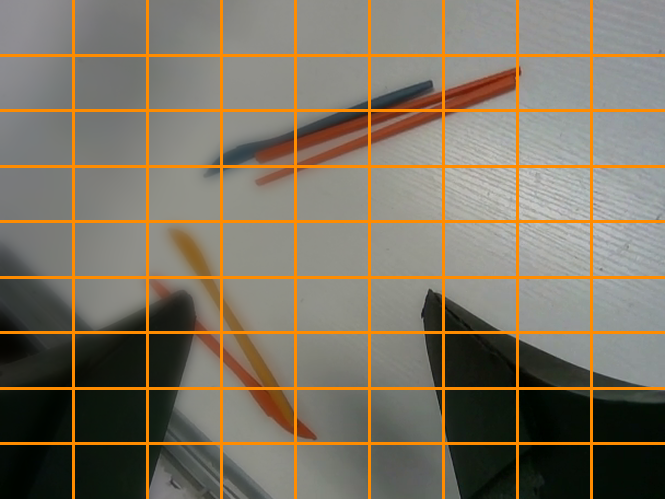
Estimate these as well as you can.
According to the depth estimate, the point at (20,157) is 44.4 cm from the camera.
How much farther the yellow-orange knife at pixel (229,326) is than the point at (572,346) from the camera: 8.4 cm.
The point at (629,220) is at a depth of 23.6 cm.
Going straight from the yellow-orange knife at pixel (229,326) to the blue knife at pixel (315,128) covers 16.2 cm.
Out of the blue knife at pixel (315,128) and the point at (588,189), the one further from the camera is the blue knife at pixel (315,128).
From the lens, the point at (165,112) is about 36.9 cm away.
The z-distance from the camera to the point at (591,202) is 24.4 cm.
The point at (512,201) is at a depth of 26.0 cm.
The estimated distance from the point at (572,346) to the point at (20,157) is 53.0 cm.
